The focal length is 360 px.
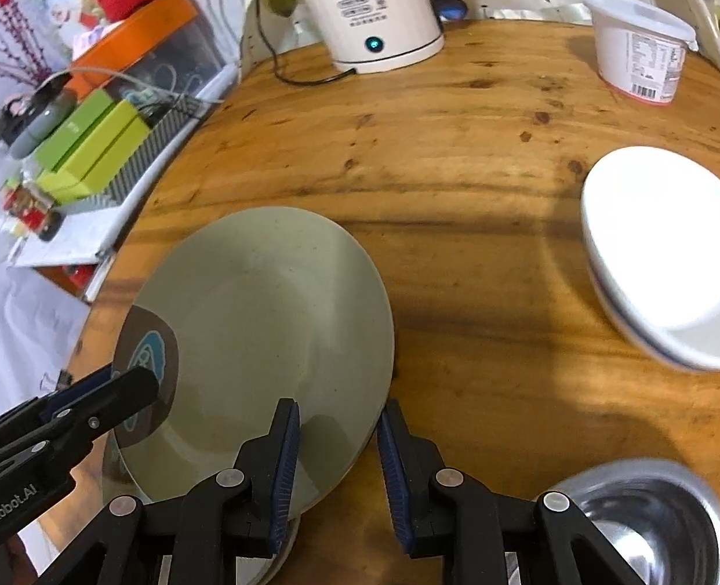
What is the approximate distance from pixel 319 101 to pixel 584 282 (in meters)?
0.321

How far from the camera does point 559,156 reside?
0.216 m

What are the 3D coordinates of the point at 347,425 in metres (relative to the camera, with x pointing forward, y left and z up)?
(0.115, 0.004, -0.045)

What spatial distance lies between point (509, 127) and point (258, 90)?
0.360 metres

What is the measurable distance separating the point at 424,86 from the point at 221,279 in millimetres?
277

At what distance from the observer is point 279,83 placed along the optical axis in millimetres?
426

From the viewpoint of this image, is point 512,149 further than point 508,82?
No

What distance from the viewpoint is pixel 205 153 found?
14.94 inches

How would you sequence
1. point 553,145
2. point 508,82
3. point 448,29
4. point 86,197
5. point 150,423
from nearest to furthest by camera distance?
point 150,423 < point 553,145 < point 508,82 < point 448,29 < point 86,197

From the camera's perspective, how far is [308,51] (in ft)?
1.550

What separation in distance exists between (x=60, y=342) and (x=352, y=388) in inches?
47.66

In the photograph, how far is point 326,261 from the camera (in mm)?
149

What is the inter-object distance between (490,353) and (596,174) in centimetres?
10.1

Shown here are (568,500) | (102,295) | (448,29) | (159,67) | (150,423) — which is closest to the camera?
(568,500)

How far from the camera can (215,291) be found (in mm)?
171

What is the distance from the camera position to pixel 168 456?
0.133 meters

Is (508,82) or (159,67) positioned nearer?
(508,82)

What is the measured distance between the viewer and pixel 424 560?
126 millimetres

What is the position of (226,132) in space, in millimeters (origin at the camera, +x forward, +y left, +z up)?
(390, 162, 203)

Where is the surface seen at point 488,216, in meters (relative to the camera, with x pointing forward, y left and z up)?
(0.208, -0.080, 0.048)

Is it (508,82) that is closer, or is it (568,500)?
(568,500)

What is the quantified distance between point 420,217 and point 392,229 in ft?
0.065

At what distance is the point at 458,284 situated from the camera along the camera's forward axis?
192mm
